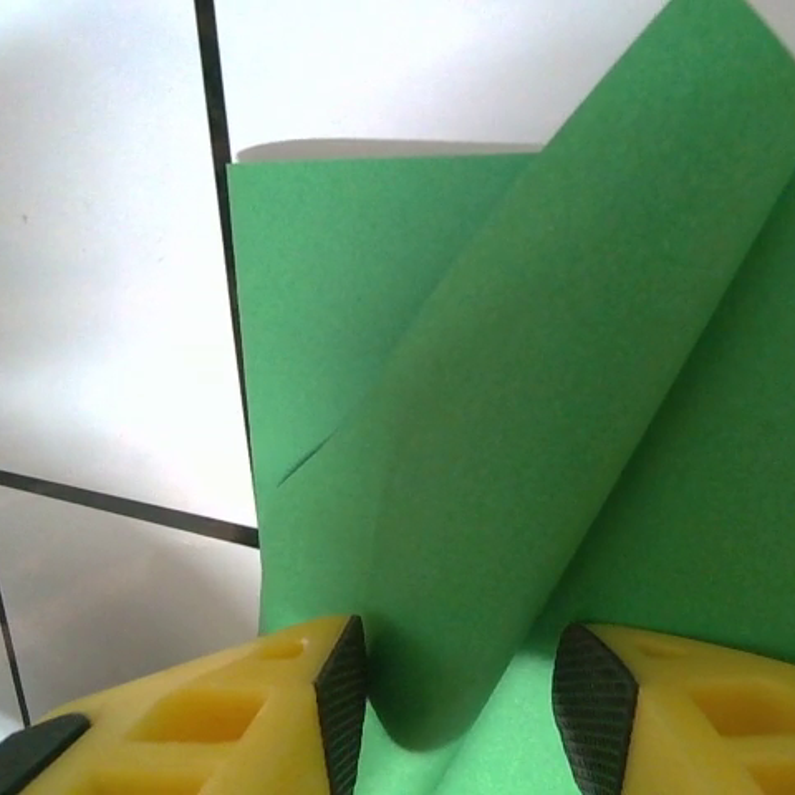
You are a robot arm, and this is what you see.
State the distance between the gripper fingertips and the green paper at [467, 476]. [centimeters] The green paper at [467, 476] is 3.1 cm away.
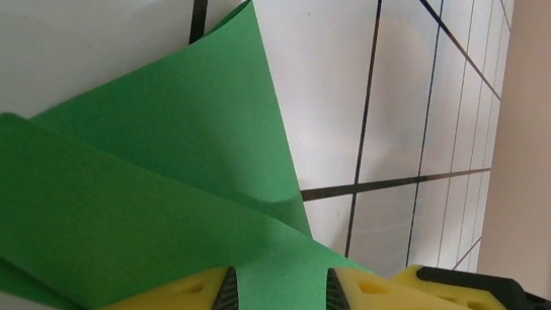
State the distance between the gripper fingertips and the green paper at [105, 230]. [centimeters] The green paper at [105, 230] is 4.2 cm away.
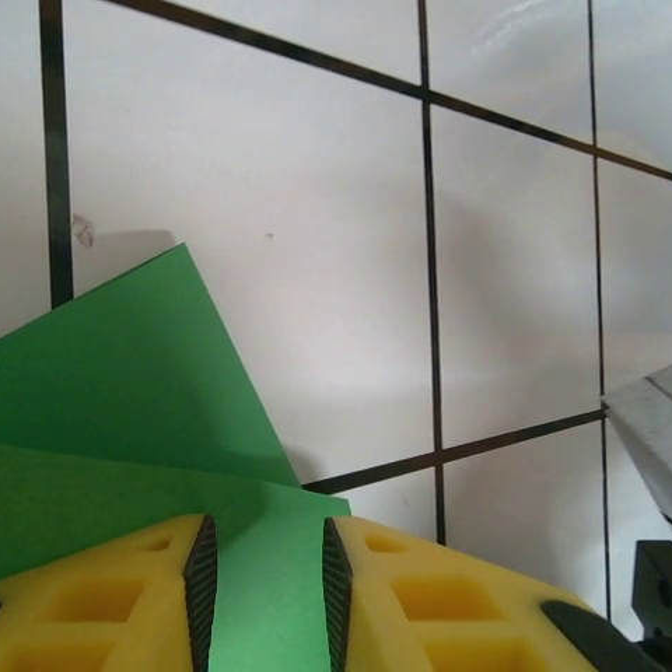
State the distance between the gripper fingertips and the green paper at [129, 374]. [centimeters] The green paper at [129, 374] is 3.8 cm away.
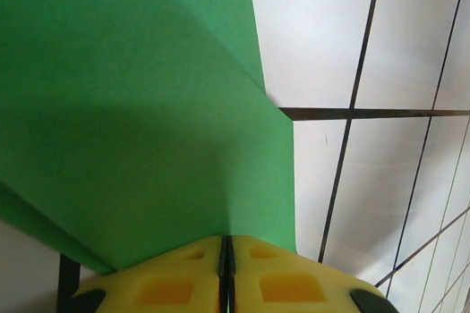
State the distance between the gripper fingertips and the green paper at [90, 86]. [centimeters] The green paper at [90, 86] is 5.8 cm away.
